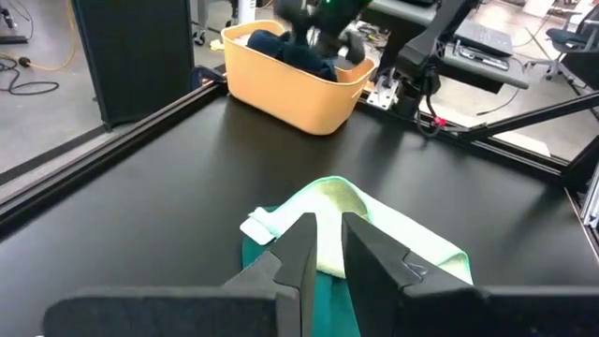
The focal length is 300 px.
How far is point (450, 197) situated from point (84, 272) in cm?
52.2

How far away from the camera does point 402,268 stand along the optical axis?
6.5 cm

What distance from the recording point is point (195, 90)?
592mm

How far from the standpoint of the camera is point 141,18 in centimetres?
152.3

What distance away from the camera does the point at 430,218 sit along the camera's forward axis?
0.464 metres

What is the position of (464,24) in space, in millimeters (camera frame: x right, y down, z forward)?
(653, -589, 1205)

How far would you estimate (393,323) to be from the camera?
62 millimetres

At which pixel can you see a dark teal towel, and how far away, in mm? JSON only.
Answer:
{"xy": [323, 282], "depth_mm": 281}

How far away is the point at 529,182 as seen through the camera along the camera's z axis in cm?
59.6

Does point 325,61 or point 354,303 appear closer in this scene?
point 354,303

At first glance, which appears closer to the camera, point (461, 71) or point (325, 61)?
point (325, 61)

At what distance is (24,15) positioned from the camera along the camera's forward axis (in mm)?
2675

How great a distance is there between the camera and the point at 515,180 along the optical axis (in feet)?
1.940

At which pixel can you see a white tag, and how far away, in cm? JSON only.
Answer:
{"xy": [257, 227], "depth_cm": 34.4}

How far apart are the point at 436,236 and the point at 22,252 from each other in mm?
493

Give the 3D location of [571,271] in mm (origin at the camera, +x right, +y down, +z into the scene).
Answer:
(393, 146, 438)

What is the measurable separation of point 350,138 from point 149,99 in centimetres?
159.1

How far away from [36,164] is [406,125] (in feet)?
5.667
